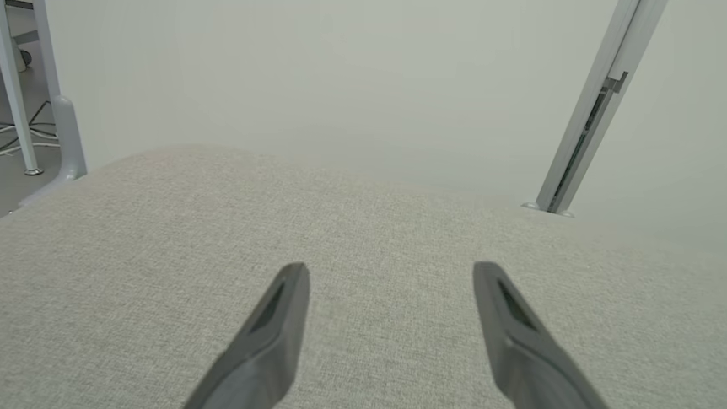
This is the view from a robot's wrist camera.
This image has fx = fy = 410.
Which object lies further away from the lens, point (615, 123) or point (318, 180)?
point (615, 123)

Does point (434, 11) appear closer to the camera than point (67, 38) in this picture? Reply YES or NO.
YES

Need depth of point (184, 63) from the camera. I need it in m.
approximately 0.819 m

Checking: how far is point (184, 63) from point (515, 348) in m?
approximately 0.877 m

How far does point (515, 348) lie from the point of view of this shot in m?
approximately 0.072 m

